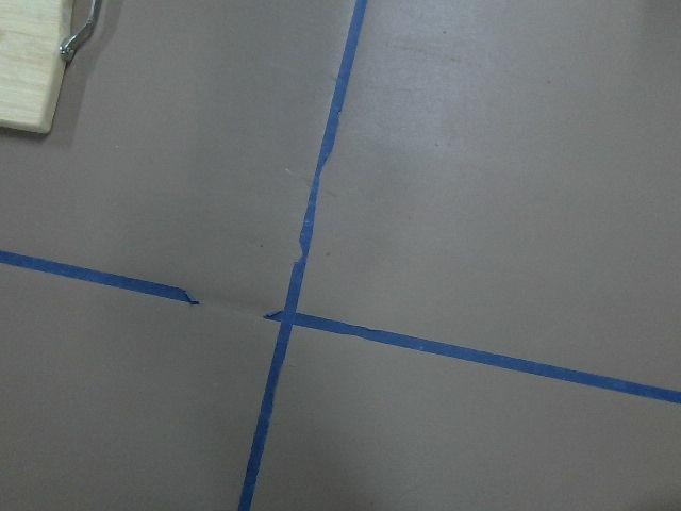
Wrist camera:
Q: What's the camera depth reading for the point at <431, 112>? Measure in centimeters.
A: Around 41.7 centimeters
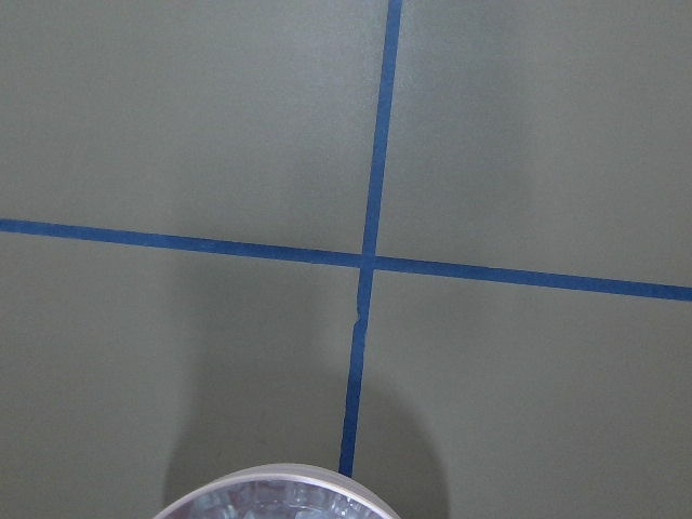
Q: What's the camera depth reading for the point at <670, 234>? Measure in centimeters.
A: Around 35.9 centimeters
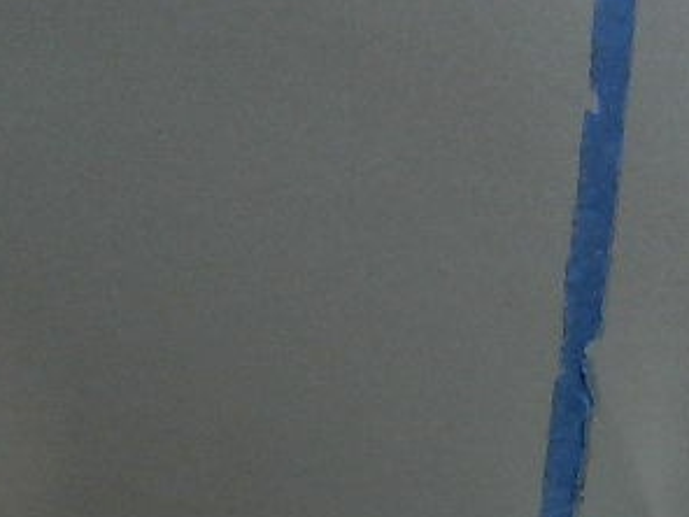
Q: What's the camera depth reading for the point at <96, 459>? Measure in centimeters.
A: Around 26.2 centimeters
